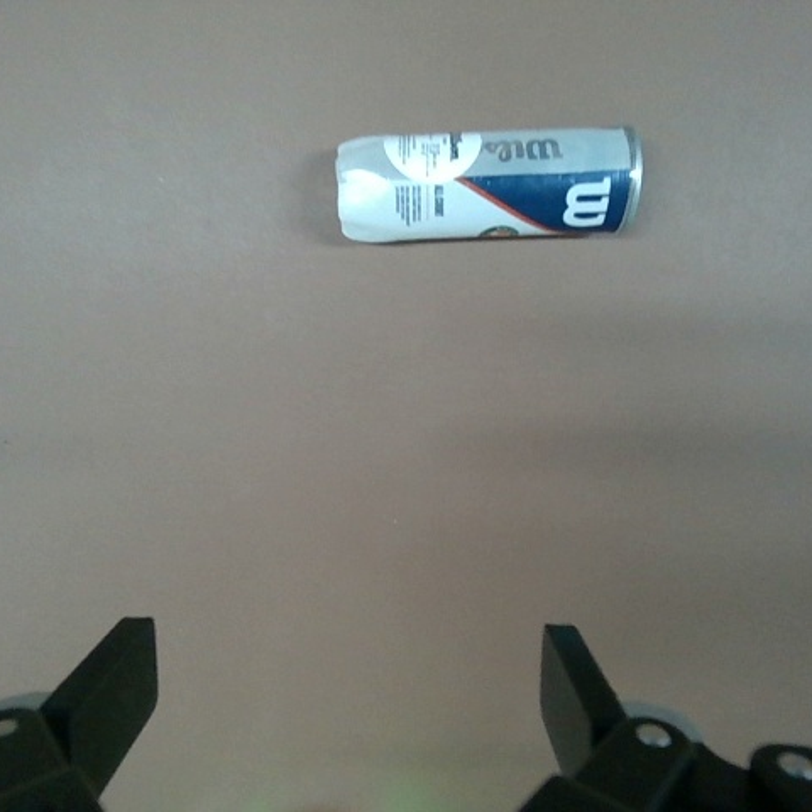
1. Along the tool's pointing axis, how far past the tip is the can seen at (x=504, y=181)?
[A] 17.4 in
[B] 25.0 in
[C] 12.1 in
[C] 12.1 in
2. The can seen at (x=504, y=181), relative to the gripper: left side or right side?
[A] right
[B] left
[A] right
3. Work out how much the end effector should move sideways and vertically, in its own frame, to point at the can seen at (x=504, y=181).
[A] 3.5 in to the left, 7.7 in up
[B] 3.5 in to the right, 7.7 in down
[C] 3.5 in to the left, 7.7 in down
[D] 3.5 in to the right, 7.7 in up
[D] 3.5 in to the right, 7.7 in up
